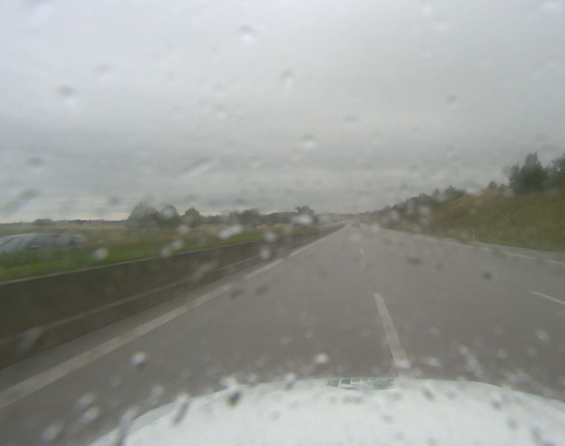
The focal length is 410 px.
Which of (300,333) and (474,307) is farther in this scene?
(474,307)

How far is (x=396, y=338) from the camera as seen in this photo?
5.35 metres

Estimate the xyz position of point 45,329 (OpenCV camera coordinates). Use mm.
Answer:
(-2928, 1341, 5881)

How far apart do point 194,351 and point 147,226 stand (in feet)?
250

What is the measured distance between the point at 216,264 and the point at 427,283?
6.00 metres

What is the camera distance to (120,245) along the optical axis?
1289 cm

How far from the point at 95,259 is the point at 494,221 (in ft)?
152

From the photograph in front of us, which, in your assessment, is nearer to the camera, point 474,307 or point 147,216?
point 474,307

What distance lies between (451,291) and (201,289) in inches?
233

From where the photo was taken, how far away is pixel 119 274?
7705mm

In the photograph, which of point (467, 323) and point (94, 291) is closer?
point (467, 323)

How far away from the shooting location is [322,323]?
6387 millimetres

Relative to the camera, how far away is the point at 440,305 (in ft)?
24.5

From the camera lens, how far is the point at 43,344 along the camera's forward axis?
5696mm

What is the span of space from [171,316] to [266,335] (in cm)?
239

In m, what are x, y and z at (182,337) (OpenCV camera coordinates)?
(-1.31, 1.55, 5.98)

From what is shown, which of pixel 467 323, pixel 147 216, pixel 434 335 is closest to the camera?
pixel 434 335

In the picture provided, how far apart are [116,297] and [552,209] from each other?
39250 mm

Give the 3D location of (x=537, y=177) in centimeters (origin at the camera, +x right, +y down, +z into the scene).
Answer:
(3528, -619, 5138)

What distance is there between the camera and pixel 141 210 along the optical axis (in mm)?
77495

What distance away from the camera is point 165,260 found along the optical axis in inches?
369

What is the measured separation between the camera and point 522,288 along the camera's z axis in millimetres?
8764

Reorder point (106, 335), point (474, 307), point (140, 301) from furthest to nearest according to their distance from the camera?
point (140, 301), point (474, 307), point (106, 335)
